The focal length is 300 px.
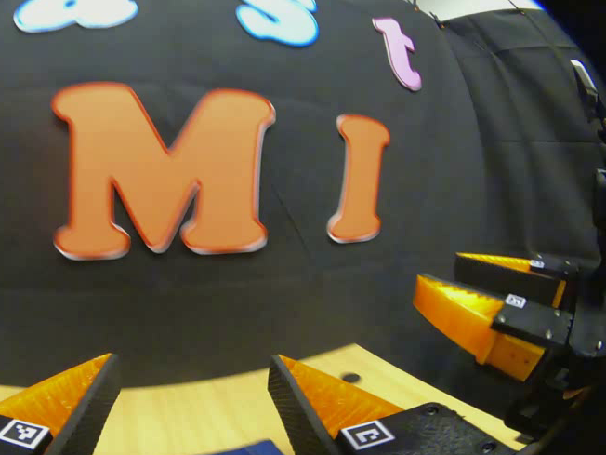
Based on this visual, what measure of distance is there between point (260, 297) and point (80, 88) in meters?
0.580

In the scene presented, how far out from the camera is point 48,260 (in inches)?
14.48

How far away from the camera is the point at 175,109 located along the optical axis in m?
0.440

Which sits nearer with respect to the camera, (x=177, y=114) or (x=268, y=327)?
(x=177, y=114)

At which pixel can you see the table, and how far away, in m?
[197,420], 0.491 m

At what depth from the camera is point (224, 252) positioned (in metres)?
0.537

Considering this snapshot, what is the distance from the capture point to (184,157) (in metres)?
0.460

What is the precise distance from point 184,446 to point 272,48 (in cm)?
92.3

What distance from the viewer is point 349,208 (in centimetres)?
65.8

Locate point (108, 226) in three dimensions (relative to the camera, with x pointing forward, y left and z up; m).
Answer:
(0.413, 0.317, 0.004)

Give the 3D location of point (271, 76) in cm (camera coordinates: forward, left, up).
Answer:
(52.2, 3.6, 33.6)

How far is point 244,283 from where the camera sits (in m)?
0.582

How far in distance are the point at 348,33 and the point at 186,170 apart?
0.563 m

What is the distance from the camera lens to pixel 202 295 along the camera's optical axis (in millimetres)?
538

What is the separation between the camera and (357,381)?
0.623 metres

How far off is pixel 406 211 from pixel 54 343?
897 millimetres

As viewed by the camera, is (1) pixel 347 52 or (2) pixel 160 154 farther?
(1) pixel 347 52

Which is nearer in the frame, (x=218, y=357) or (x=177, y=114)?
(x=177, y=114)
